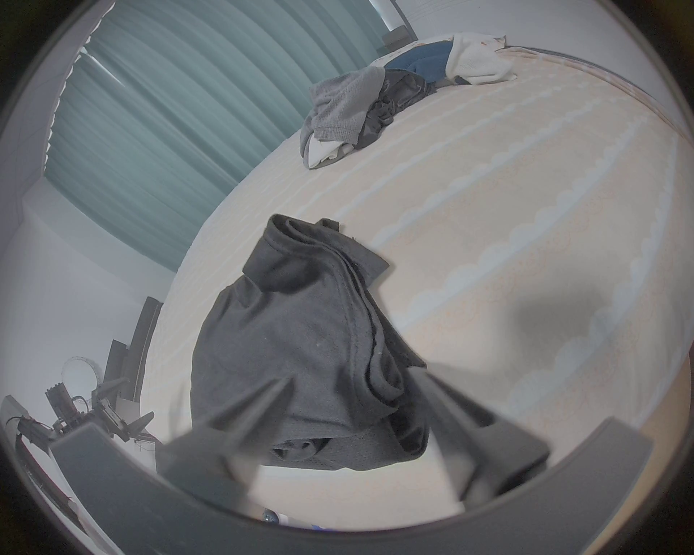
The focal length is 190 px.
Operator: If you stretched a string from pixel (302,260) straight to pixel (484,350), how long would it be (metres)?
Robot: 0.150 metres
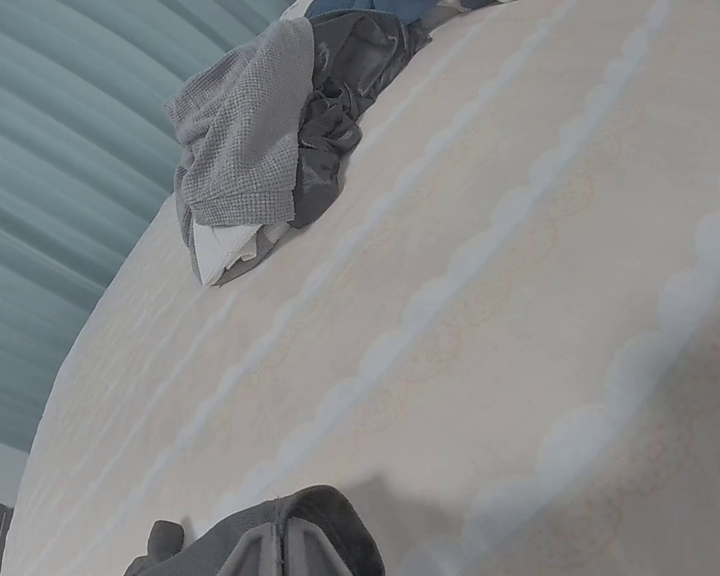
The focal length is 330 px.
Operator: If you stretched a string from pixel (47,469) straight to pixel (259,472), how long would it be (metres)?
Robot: 0.721 metres
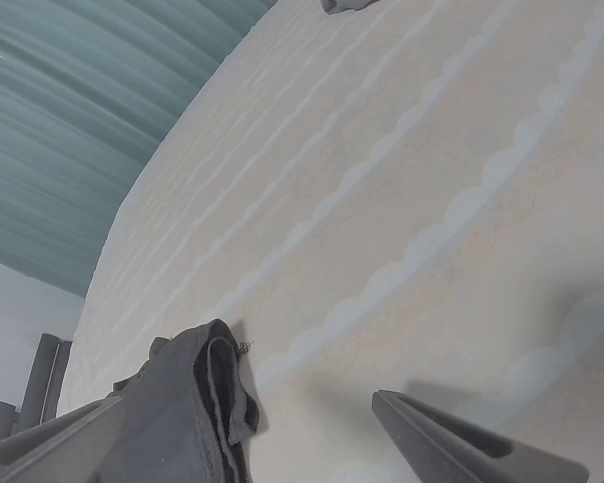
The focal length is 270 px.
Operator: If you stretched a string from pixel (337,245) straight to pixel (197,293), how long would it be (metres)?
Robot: 0.161 metres
